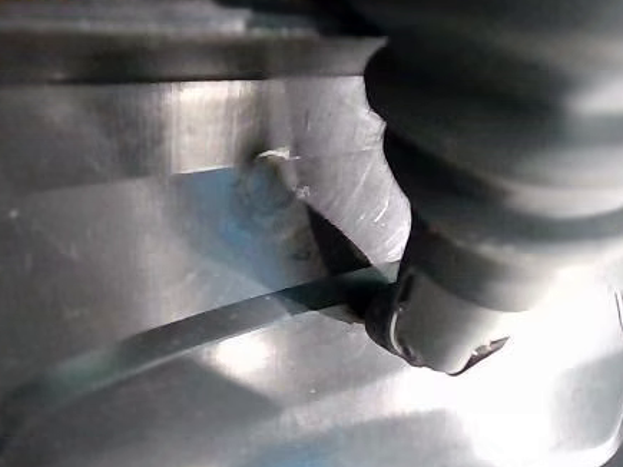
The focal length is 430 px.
distance camera the spot at (x=83, y=421)
[mm] Roughly is fine. Just the number.
Answer: 90
Using depth, how far is the spot at (x=83, y=421) from the spot at (x=149, y=364) in mm? Roughly is fine. Just the number.
Answer: 19
Is it the spot at (x=149, y=364) or the spot at (x=491, y=311) that's farther from the camera?
Answer: spot at (x=149, y=364)
Please report the distance between the lens and the spot at (x=322, y=58). [mm] Roughly is fine. Just the number.
Answer: 66
Of the two, the spot at (x=509, y=90) and the spot at (x=413, y=242), which one is farther back?
Answer: spot at (x=413, y=242)
How long would a straight line from the spot at (x=73, y=419) to the spot at (x=509, y=90) be in mm? Roughly is fine. Just the number.
Answer: 100
